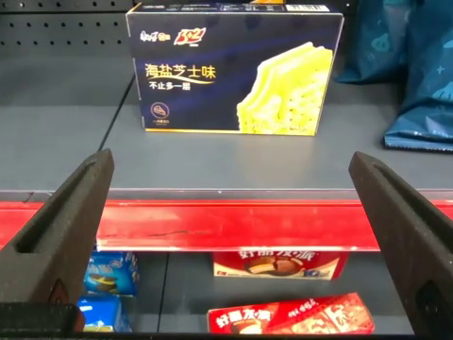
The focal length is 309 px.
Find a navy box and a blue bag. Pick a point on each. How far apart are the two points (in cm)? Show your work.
Navy box: at (236, 70), depth ≈ 28.3 cm
Blue bag: at (449, 70), depth ≈ 27.0 cm
Gap in the image plane ≈ 18.8 cm
Depth gap = 28.3 - 27.0 = 1.3 cm
Straight-line distance = √(gap in the image plane² + depth gap²) = √(18.8² + 1.3²) = 18.8 cm
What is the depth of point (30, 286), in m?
0.066
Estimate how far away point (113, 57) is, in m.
0.466
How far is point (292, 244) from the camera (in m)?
0.253
